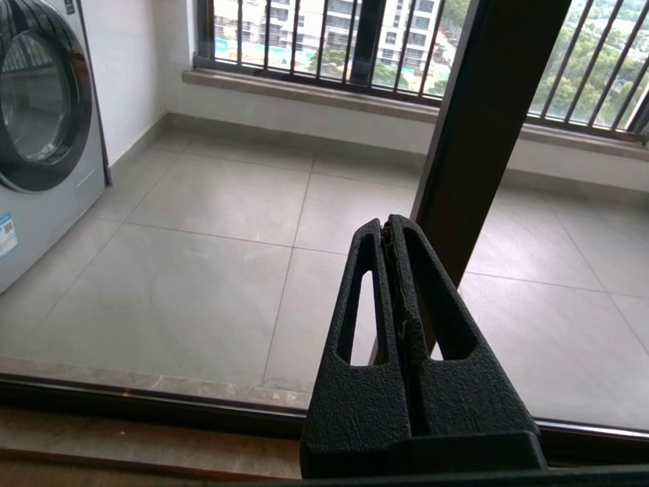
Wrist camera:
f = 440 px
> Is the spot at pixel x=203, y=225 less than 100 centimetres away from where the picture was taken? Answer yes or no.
No.
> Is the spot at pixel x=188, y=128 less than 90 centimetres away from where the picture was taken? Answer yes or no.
No.
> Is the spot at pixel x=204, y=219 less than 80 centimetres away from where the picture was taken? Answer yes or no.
No.
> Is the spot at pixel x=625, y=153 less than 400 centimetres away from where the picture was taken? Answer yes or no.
Yes.
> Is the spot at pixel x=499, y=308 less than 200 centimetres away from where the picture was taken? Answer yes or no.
Yes.
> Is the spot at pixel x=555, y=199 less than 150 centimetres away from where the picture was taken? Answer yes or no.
No.
